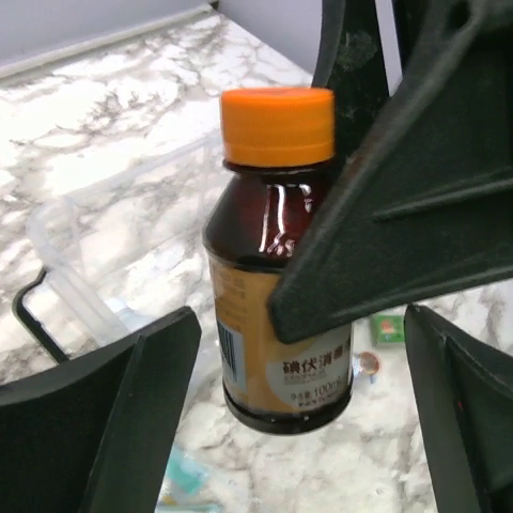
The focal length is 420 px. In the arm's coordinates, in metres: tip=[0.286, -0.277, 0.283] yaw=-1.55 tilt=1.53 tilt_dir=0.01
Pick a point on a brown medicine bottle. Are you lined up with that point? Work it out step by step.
Brown medicine bottle: at (281, 389)
Where the gripper would land if lowered straight down: (300, 314)
Offset right in the image ≈ -0.008 m
Offset up in the image ≈ -0.032 m
Image right, in the arm's axes = (cos(yaw), sin(yaw)) = (cos(-1.55), sin(-1.55)) = (0.021, -1.000)
Image up, in the arm's axes = (-sin(yaw), cos(yaw)) = (1.000, 0.021)
Move = offset right × image right + offset up × image up = -0.008 × (0.021, -1.000) + (-0.032) × (1.000, 0.021) = (-0.032, 0.007) m
Target = tip + move = (0.286, -0.277) + (-0.032, 0.007) = (0.254, -0.270) m
Length of the move = √((-0.032)² + 0.007²) = 0.033 m
Lined up (within 0.02 m)? 0.033 ≥ 0.02, so no
